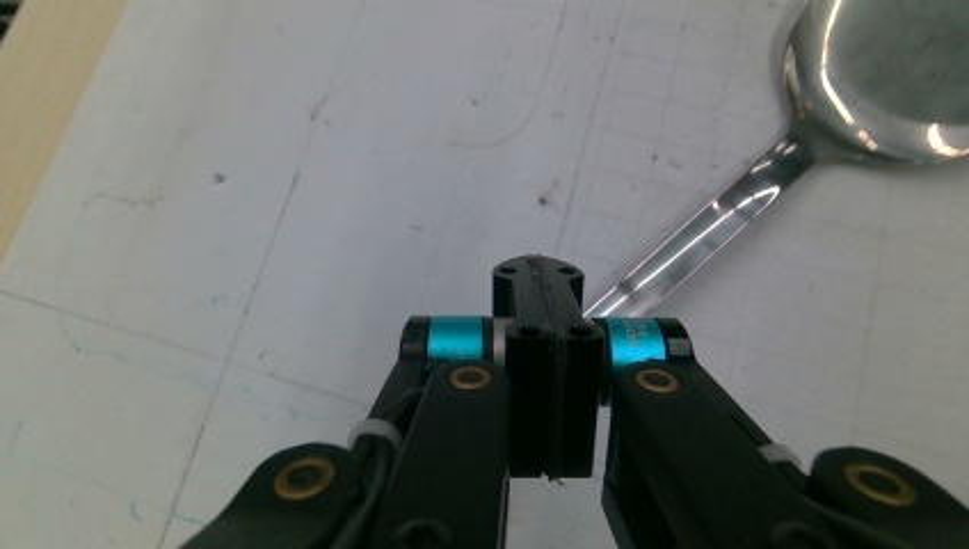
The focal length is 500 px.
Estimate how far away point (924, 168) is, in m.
0.205
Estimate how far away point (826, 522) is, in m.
0.049
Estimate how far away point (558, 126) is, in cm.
22.6
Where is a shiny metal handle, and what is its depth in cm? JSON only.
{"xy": [732, 211], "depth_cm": 21.0}
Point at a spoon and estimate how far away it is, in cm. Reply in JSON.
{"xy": [876, 56], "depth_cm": 21.7}
